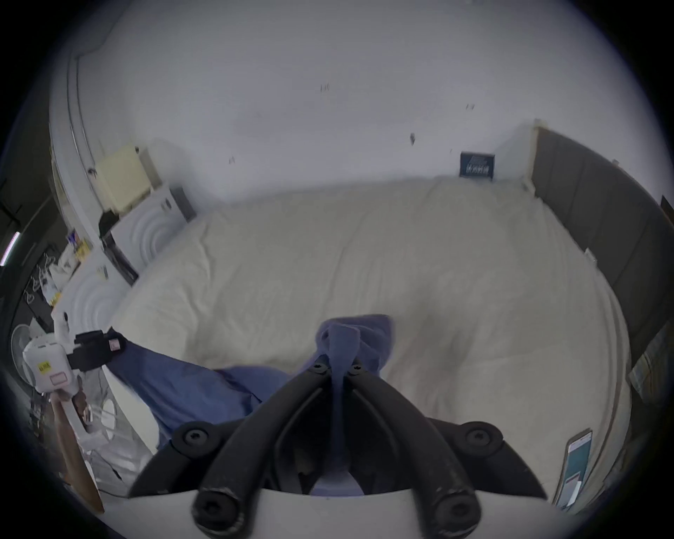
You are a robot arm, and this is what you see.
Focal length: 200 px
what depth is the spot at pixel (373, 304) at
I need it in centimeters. ~38.1 cm
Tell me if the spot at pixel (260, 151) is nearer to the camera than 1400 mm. yes
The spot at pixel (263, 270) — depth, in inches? ~20.9 in
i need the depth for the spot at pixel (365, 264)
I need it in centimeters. ~46.2 cm
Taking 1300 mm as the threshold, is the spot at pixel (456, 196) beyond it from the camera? no
